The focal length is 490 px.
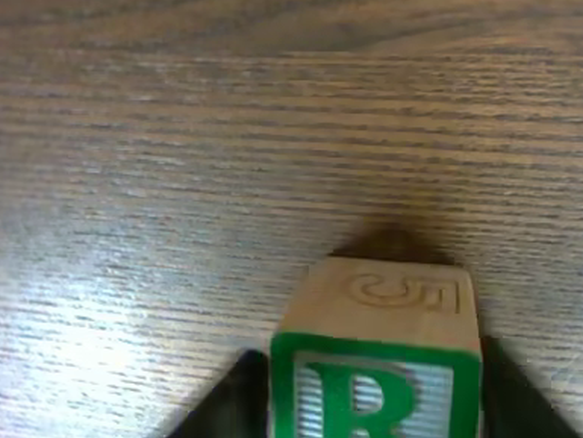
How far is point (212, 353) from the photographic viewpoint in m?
0.116

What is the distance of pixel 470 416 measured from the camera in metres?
0.067

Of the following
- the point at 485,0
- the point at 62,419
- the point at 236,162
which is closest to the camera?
the point at 485,0

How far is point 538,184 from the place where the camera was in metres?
0.085

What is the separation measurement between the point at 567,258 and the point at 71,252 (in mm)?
106

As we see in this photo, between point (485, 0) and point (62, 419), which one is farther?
point (62, 419)

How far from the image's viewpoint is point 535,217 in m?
0.086

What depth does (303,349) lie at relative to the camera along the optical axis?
0.071 metres

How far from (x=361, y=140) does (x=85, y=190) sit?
62mm

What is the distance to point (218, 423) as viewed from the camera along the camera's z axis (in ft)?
0.239

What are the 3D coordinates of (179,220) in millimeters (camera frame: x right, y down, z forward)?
(-23, 0, 109)

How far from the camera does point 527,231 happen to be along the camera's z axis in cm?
8.8

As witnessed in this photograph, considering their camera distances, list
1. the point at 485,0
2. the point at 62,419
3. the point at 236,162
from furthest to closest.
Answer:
the point at 62,419, the point at 236,162, the point at 485,0

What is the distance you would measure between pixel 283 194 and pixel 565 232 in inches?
2.16

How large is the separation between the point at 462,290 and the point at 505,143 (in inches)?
1.09

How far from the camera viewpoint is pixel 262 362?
0.093 meters

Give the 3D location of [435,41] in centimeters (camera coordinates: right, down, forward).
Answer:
(2.6, -3.2, 8.4)

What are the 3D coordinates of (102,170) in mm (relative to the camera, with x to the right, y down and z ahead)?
(-40, -11, 111)

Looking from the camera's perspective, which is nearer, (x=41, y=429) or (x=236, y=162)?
(x=236, y=162)

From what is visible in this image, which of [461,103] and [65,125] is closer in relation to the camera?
[461,103]

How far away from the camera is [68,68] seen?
107mm

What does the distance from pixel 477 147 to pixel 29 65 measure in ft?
0.307
